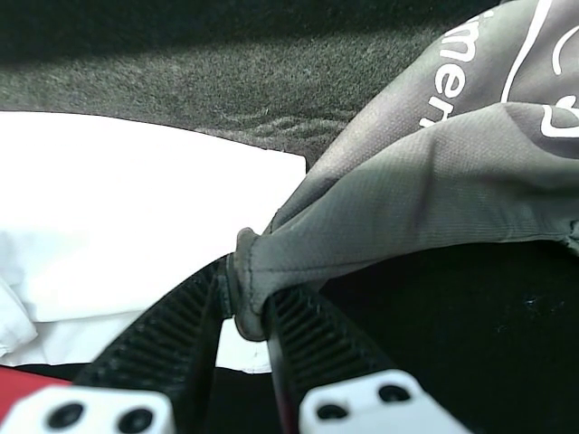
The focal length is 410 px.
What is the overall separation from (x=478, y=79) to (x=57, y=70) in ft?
0.58

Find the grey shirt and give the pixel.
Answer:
[408,209]

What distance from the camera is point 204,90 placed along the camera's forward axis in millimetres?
191

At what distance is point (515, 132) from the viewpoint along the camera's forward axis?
0.15 metres

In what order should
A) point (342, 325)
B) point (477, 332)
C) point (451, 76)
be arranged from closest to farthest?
point (342, 325)
point (451, 76)
point (477, 332)

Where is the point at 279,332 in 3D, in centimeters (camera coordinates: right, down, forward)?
(0.0, 3.0, 10.1)

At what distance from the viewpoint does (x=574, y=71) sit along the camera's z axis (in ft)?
0.53

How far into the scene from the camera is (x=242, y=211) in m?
0.21

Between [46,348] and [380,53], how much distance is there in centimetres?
24.0

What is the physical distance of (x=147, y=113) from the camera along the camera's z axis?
19.4 centimetres

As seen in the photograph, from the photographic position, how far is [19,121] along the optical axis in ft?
0.63

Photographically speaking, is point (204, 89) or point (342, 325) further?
point (204, 89)

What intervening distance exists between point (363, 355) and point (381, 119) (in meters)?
0.09

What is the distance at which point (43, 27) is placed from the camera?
0.18 m

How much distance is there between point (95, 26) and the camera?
18.0 centimetres

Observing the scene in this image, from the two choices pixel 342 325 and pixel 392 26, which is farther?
pixel 392 26

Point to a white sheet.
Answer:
(136, 209)

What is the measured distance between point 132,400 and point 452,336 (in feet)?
0.71

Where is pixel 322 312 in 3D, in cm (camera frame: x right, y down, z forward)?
(1.1, 2.7, 10.7)
